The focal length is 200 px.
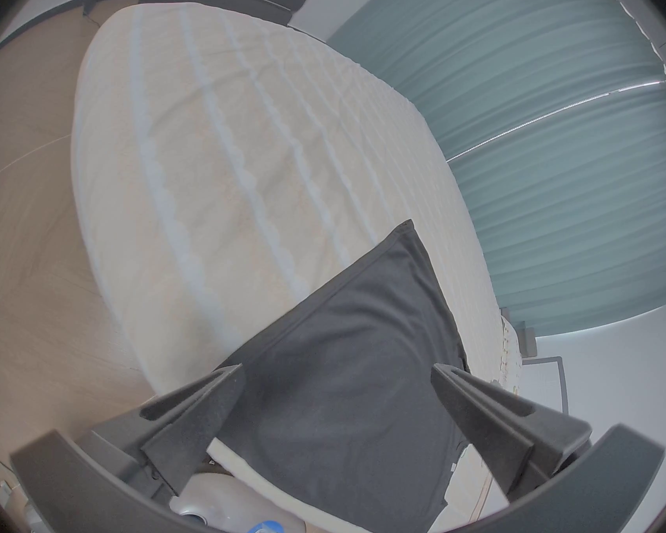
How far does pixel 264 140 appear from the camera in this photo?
0.650ft

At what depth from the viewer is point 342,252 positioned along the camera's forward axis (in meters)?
0.241

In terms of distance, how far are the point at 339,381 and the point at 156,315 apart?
172 mm

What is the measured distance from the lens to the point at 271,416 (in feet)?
0.459

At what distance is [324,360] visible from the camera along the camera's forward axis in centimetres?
18.6

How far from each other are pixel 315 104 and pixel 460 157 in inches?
55.93

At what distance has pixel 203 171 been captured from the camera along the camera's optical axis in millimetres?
148

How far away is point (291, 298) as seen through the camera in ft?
0.598

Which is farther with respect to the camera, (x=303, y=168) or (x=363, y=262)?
(x=363, y=262)

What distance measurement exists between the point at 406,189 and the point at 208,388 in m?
0.476

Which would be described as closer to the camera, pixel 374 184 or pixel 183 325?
pixel 183 325

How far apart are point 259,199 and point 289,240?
0.159 feet

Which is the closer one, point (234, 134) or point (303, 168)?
point (234, 134)

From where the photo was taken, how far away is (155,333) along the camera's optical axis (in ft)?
0.357

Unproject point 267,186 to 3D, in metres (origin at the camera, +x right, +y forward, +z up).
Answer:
(-0.065, 0.190, 0.079)

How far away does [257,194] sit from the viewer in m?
0.181

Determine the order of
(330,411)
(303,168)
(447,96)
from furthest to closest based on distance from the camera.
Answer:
(447,96) > (303,168) > (330,411)

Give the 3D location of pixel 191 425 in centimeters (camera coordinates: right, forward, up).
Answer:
(-4.8, 4.9, -5.3)

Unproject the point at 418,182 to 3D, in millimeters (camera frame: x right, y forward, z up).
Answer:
(232, 507, 230)

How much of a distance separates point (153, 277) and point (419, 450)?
0.432 m

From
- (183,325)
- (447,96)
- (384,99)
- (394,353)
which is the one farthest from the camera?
(447,96)

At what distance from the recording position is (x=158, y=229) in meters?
0.119

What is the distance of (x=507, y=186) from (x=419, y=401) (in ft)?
5.166
